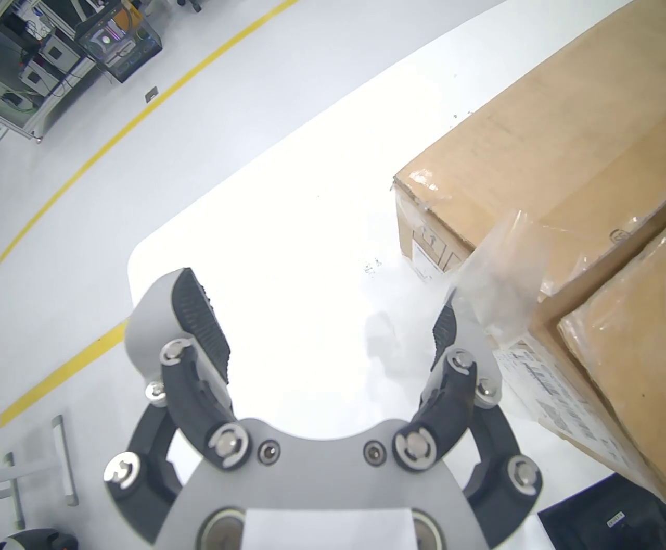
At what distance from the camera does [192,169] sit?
141.0 centimetres

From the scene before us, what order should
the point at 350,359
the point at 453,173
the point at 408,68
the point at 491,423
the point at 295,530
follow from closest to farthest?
1. the point at 295,530
2. the point at 491,423
3. the point at 453,173
4. the point at 350,359
5. the point at 408,68

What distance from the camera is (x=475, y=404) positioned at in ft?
0.265

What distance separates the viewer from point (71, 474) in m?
1.171

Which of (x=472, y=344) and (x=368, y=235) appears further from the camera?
(x=368, y=235)

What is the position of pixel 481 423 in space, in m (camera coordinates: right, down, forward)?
(0.051, 0.047, 0.077)

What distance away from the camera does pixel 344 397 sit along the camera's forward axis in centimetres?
30.8

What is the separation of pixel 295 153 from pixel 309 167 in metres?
0.041

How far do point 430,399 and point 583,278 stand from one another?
119mm

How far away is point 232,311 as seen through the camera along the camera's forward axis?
0.387m

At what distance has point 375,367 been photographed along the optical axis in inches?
11.99

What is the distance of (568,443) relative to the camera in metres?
0.228

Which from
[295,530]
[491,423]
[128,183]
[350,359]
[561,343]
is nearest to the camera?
[295,530]

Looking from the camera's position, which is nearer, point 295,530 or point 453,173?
point 295,530

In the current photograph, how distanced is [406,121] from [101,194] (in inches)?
84.01

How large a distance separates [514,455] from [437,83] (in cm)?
47.3

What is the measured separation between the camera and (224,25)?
5.583 feet

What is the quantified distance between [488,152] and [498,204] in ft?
0.128

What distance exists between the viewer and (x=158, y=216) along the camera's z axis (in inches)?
55.11

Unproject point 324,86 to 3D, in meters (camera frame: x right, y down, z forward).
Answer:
(0.006, -1.002, 1.261)

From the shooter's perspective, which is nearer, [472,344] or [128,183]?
[472,344]

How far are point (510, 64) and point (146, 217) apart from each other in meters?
1.721

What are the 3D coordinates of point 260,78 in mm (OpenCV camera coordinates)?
(-374, -1188, 1424)
